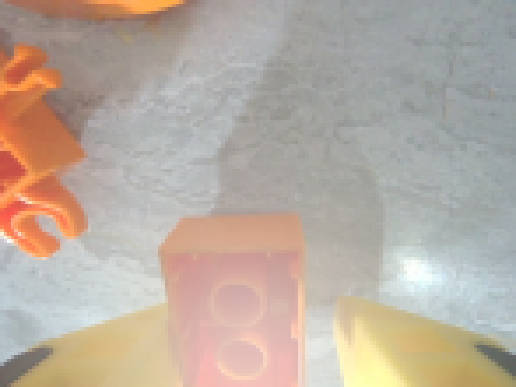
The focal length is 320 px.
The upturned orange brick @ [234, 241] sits 7.0 cm from the camera.
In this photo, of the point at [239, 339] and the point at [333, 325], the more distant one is the point at [333, 325].
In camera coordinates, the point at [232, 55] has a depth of 7.7 cm.
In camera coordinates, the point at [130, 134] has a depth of 8.4 cm.
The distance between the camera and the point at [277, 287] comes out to 8.5 cm.
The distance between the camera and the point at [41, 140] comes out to 6.8 cm.
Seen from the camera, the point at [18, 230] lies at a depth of 7.5 cm.
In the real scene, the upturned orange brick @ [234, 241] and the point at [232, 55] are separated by 4.5 cm, point to point.
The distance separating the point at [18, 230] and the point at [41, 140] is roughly 2.4 cm.
